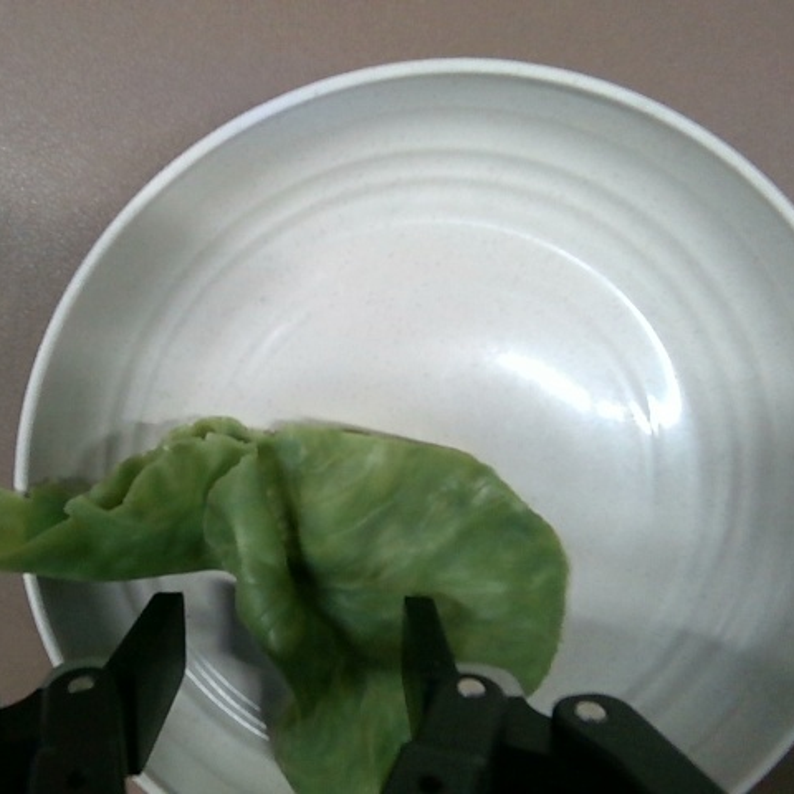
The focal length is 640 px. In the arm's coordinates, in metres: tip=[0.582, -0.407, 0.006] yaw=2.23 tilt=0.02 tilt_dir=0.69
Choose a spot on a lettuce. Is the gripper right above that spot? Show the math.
Lettuce: pixel (344, 545)
Where the gripper would land: (292, 646)
Gap right in the picture ≈ 0.014 m
Gap up in the picture ≈ 0.031 m
Picture right, in the arm's axes = (cos(yaw), sin(yaw)) = (cos(2.23), sin(2.23)) = (-0.612, 0.790)
Picture up, in the arm's axes = (-sin(yaw), cos(yaw)) = (-0.790, -0.612)
Move = gap right · picture right + gap up · picture up = 0.014 · (-0.612, 0.790) + 0.031 · (-0.790, -0.612) = (-0.033, -0.008) m
New position = tip + move = (0.582, -0.407) + (-0.033, -0.008) = (0.549, -0.415) m
Length of the move = √((-0.033)² + (-0.008)²) = 0.034 m
Lined up (within 0.02 m)? 0.034 ≥ 0.02, so no
